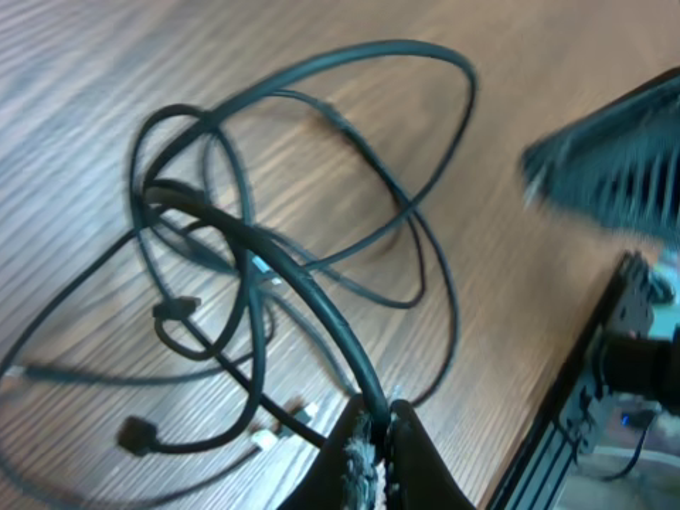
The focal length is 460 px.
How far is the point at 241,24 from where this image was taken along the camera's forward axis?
342 mm

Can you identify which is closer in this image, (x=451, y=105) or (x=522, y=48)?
(x=451, y=105)

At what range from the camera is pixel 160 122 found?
31.4cm

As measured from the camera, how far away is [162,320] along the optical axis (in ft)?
1.006

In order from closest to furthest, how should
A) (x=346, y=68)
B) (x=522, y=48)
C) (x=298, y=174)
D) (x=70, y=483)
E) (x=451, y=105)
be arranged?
(x=70, y=483) → (x=298, y=174) → (x=346, y=68) → (x=451, y=105) → (x=522, y=48)

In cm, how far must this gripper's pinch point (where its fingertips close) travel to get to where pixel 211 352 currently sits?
23.0

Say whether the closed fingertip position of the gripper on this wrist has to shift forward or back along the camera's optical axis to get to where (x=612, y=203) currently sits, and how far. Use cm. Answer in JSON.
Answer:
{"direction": "forward", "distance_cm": 4.9}

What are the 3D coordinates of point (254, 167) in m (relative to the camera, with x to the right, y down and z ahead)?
(-0.061, -0.063, 0.340)

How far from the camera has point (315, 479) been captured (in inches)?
2.43

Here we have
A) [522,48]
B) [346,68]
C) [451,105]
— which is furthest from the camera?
[522,48]

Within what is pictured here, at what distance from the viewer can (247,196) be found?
337mm

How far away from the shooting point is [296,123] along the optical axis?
35.7cm

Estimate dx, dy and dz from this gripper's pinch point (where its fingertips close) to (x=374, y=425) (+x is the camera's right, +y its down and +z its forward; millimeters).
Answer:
(-2, -3, -11)

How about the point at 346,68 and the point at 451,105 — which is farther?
the point at 451,105

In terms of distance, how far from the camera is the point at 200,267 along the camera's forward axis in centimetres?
31.9

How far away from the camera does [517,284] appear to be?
0.456 metres

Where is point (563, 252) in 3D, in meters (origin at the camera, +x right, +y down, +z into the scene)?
(0.249, -0.002, 0.492)

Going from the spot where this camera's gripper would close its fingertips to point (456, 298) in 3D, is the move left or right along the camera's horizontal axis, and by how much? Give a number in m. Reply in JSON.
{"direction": "right", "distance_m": 0.100}

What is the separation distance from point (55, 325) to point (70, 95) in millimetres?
137

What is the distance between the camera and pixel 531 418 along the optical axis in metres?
0.454

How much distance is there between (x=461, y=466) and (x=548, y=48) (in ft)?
1.500

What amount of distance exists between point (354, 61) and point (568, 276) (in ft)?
1.068

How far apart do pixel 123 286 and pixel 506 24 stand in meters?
0.442

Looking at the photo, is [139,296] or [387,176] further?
[387,176]

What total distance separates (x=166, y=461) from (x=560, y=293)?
406 millimetres

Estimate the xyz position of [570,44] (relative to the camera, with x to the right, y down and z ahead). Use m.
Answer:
(0.274, -0.251, 0.521)

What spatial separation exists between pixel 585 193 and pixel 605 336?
40.2 centimetres
